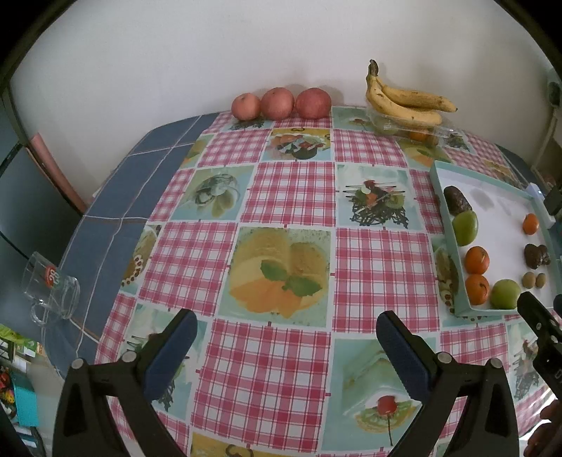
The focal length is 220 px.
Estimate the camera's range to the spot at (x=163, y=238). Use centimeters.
Approx. 27.9 centimeters.
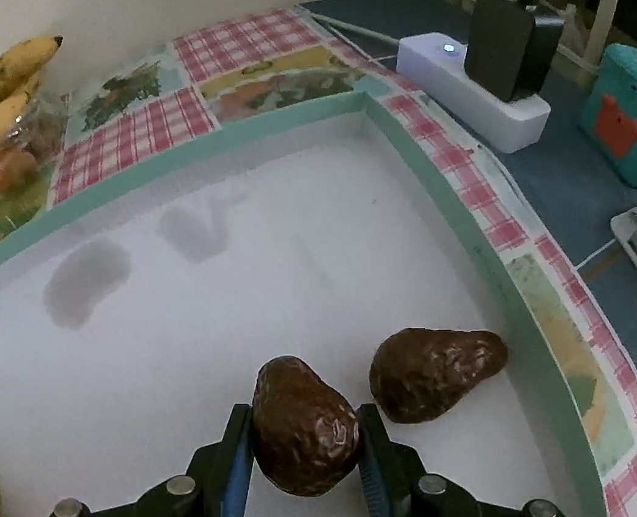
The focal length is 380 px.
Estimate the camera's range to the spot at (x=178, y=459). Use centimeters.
Approx. 12.6 centimeters.
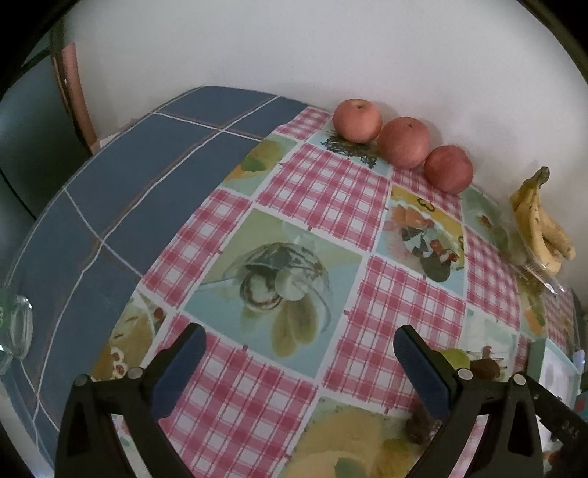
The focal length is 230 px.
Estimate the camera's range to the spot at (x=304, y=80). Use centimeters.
Approx. 31.2 centimeters.
